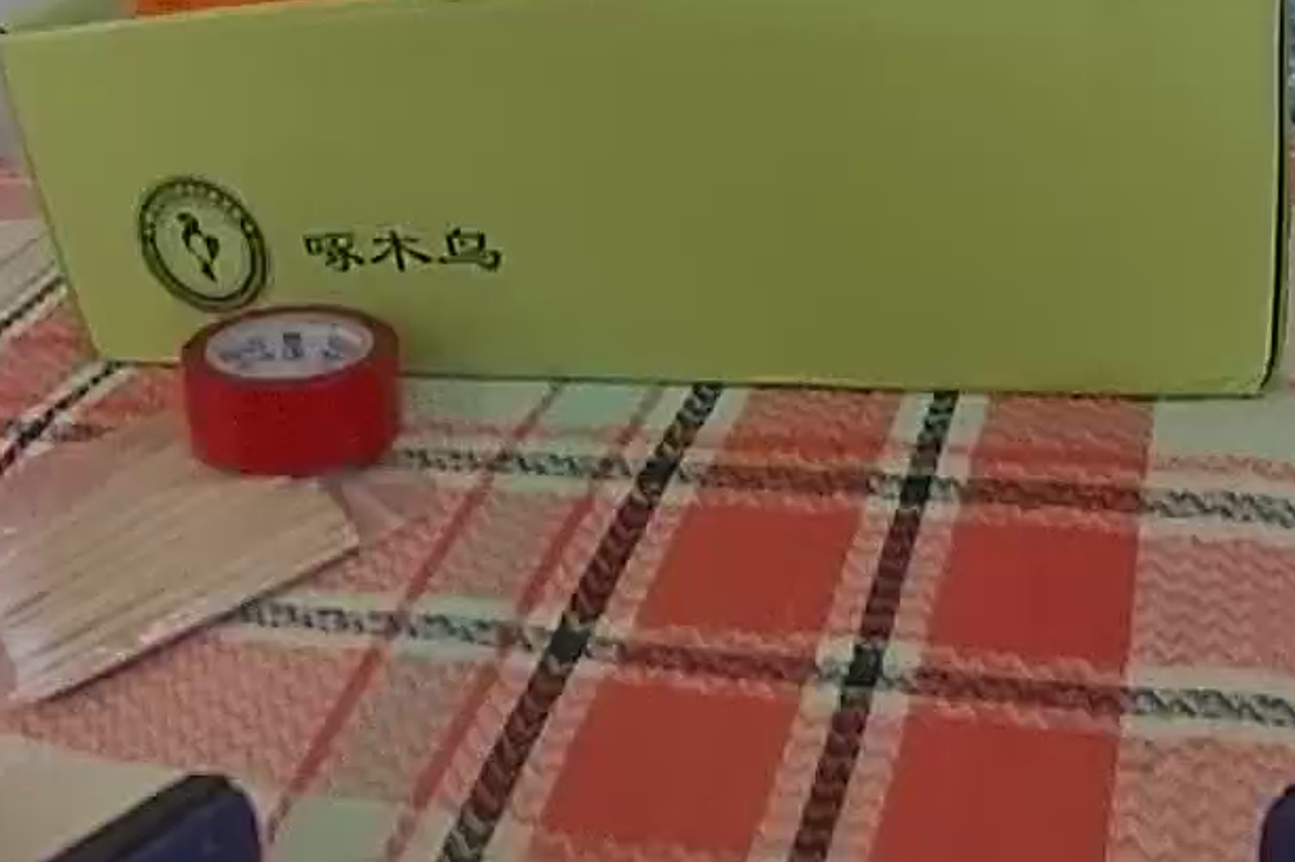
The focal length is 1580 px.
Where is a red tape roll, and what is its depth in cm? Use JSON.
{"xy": [284, 387], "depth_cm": 30.4}
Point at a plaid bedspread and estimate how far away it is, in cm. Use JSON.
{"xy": [765, 797], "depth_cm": 22.9}
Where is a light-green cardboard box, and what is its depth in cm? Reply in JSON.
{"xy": [907, 178], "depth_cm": 29.0}
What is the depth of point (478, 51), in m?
0.296
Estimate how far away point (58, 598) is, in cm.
27.6
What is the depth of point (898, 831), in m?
0.220
